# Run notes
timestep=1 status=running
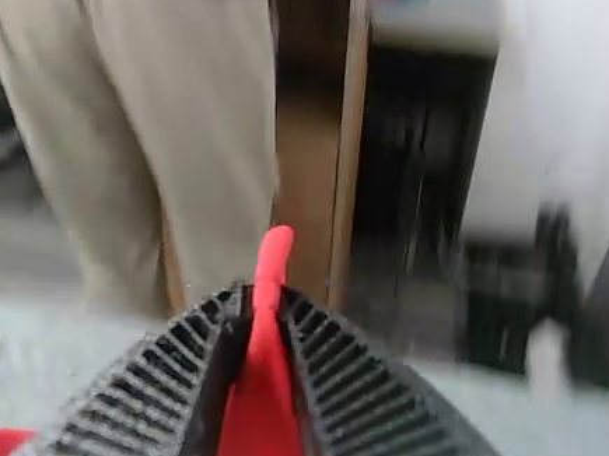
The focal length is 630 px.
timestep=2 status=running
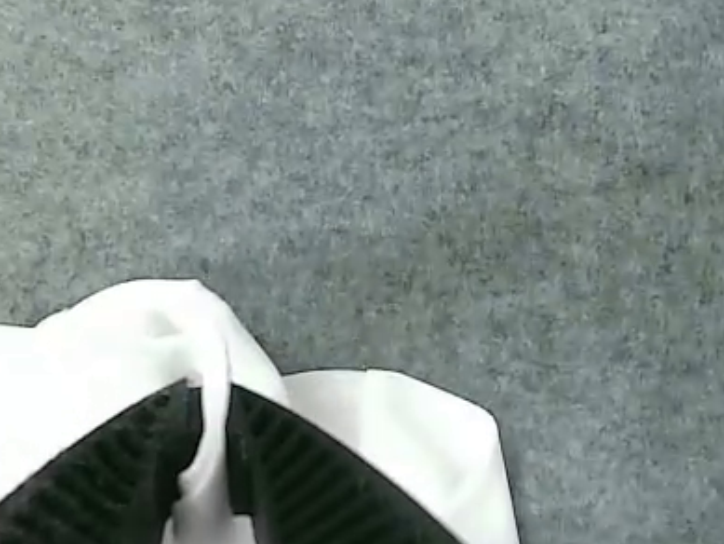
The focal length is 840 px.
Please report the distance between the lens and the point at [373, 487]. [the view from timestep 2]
Around 111 millimeters
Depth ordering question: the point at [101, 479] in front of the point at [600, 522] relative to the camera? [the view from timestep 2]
Yes
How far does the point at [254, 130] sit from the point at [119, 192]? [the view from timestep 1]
Around 224 millimeters
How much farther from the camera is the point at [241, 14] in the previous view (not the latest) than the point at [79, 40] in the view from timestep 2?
391 millimeters
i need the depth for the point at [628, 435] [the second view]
Around 238 millimeters
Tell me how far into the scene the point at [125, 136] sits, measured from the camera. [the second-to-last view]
Around 777 millimeters
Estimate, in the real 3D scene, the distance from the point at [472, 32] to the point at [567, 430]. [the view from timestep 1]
Around 773 millimeters
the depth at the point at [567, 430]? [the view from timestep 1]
Around 488 millimeters
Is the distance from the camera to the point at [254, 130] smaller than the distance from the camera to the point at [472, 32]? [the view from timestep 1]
Yes
